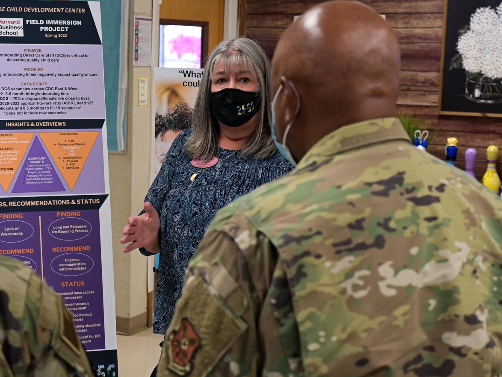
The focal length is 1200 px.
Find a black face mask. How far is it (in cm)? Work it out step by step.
Pixel: (234, 105)
Endpoints: (210, 105), (261, 104)
Apparent size = sqrt((261 - 210)^2 + (105 - 104)^2) = 51 px
Actual size ≈ 15.2 cm
Distance from the camera = focal length * actual size / apparent size = 1200 * 15.2 / 51 = 357.6 cm
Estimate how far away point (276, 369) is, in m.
2.61
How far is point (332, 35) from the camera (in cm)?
262.5
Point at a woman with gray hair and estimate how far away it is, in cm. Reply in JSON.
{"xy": [195, 202], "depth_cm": 356.3}
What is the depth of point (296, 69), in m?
2.65
